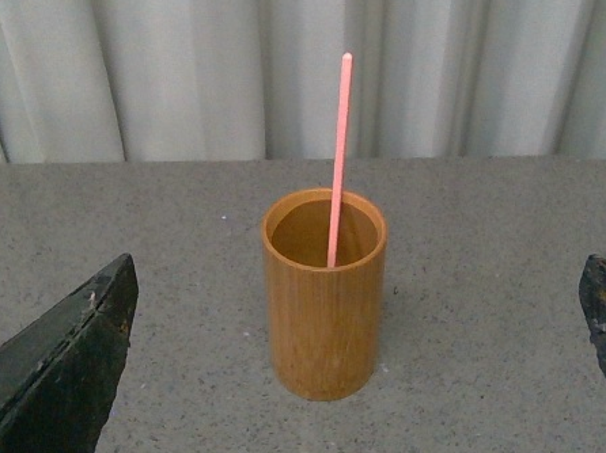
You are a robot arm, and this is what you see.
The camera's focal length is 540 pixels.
In camera coordinates, the cup has a depth of 32.6 cm.
The longest visible dimension of the cup is 14.6 cm.
Width-wise, the cup comes in at 7.2 cm.
